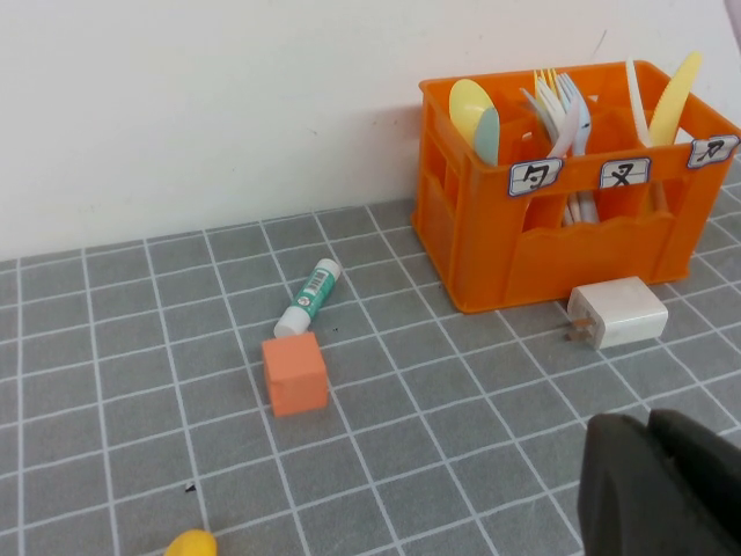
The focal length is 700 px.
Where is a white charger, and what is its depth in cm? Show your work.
Pixel: (616, 314)
Edges: (570, 322), (661, 302)
Span in the image = sqrt((661 - 570)^2 + (322 - 302)^2) = 93 px
True span ≈ 6.7 cm
Distance from the camera = focal length * true span / span in the image = 700 * 6.7 / 93 = 50.4 cm
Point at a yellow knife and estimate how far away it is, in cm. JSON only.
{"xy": [674, 97], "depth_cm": 54.6}
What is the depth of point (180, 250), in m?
0.603
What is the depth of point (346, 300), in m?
0.559
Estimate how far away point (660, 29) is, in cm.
65.0
